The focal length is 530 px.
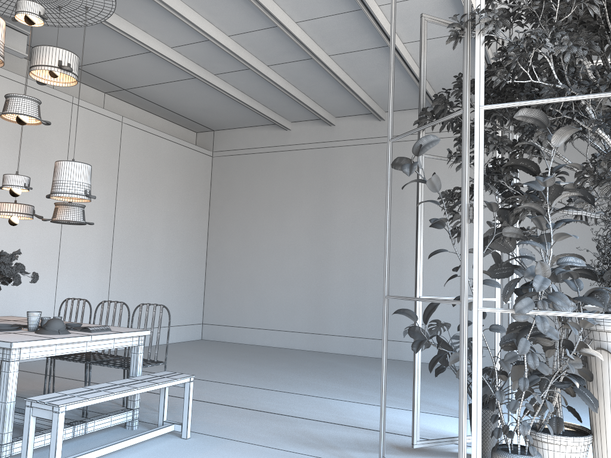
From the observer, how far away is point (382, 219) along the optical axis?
928cm

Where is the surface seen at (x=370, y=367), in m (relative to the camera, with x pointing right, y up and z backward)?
(0.98, -2.09, -8.02)

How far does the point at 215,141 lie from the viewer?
1108 cm

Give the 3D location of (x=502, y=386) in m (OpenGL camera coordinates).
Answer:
(1.48, -1.18, -3.97)

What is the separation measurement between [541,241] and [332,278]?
6.14m

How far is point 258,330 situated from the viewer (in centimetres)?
1014

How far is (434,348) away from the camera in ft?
28.4

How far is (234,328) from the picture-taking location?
34.0 feet

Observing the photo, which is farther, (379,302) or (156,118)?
(156,118)

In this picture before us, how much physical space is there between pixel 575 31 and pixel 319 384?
473 cm

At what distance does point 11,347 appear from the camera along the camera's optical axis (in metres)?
3.28

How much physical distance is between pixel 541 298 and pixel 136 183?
766 cm

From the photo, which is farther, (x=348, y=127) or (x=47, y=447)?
(x=348, y=127)

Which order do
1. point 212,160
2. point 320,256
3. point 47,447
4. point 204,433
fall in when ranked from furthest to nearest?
point 212,160 > point 320,256 > point 204,433 > point 47,447

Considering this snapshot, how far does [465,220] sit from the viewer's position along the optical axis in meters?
2.94

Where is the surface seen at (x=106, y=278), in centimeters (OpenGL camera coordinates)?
(-319, -80, -849)

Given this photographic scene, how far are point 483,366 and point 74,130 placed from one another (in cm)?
724

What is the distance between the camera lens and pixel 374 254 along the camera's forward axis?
365 inches

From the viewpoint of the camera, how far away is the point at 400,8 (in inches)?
233

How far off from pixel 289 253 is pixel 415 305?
614 centimetres

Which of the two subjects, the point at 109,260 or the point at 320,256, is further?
the point at 320,256

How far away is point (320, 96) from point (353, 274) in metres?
3.13

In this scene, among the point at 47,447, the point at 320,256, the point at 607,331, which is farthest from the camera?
the point at 320,256
